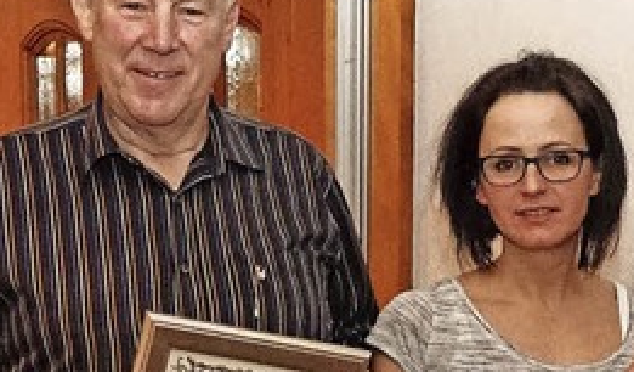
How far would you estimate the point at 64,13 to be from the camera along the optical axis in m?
4.63

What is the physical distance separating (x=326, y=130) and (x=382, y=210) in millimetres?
190

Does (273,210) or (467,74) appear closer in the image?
(273,210)

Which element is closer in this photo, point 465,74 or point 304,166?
point 304,166

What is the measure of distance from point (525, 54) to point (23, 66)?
3.29 m

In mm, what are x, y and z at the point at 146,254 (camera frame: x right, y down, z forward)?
(-203, 82, 1864)

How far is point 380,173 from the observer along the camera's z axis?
2.72m

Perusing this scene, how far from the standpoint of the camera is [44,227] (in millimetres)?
1844

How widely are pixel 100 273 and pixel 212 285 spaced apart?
0.44 ft

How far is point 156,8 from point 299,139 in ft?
0.94

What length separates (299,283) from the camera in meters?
1.92

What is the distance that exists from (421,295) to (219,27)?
0.41 meters

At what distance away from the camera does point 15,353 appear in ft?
6.02

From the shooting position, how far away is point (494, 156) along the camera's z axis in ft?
6.03

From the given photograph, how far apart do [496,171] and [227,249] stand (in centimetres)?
34

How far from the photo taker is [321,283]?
6.40 feet

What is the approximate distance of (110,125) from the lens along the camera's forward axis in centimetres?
191

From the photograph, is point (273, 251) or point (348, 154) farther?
point (348, 154)

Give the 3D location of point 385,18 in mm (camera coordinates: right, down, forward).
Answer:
(118, -289, 2701)

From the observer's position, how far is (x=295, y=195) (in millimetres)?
1979

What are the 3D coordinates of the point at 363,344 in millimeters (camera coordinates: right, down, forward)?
(60, 204, 2003)
